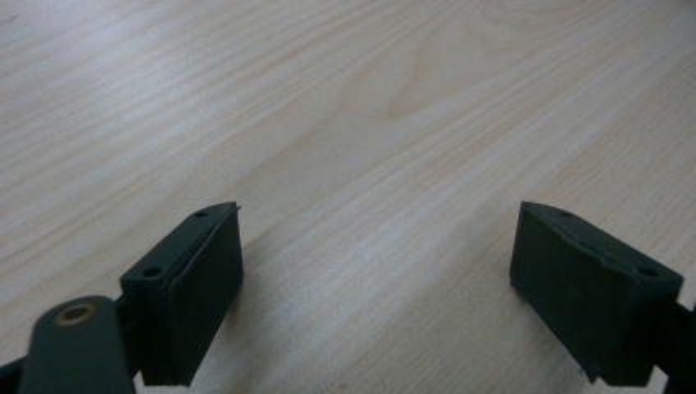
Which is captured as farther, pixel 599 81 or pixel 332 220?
pixel 599 81

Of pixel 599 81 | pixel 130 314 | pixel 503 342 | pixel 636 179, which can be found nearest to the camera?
pixel 130 314

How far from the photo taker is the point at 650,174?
0.402ft

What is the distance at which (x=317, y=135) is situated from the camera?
0.430ft

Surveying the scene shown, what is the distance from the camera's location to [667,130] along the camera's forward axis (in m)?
0.13

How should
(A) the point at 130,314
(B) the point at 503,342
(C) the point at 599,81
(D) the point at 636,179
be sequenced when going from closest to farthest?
(A) the point at 130,314, (B) the point at 503,342, (D) the point at 636,179, (C) the point at 599,81

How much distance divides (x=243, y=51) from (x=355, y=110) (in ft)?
0.19

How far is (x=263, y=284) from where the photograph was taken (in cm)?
10.4

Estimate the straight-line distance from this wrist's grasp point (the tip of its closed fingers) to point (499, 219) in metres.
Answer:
0.04

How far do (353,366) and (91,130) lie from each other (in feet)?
0.41

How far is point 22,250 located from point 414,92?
0.470 ft

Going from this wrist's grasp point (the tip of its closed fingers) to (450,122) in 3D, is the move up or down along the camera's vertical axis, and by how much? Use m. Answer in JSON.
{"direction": "up", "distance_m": 0.036}

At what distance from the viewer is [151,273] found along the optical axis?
0.06m

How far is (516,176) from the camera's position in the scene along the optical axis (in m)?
0.12

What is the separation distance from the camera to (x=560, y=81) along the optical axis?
14.5cm

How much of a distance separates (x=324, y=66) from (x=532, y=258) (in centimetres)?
10.9

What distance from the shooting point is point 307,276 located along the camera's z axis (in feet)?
0.35

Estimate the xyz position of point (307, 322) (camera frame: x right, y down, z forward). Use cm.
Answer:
(-1.1, 3.5, 9.9)

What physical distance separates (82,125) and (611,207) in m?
0.19

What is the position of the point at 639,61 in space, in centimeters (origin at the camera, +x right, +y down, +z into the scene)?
(12.4, -5.8, 15.0)

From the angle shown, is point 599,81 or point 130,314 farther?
point 599,81

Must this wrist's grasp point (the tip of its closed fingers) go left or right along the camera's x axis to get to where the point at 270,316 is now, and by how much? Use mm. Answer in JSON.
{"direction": "left", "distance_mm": 32}

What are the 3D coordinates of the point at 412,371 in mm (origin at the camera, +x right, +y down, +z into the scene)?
(17, 46, 93)

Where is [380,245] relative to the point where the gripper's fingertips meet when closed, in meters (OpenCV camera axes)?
(0.000, 0.007, -0.003)

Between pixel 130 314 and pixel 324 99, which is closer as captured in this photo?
pixel 130 314

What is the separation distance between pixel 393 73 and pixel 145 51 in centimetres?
10.7

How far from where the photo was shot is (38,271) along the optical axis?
0.347 ft
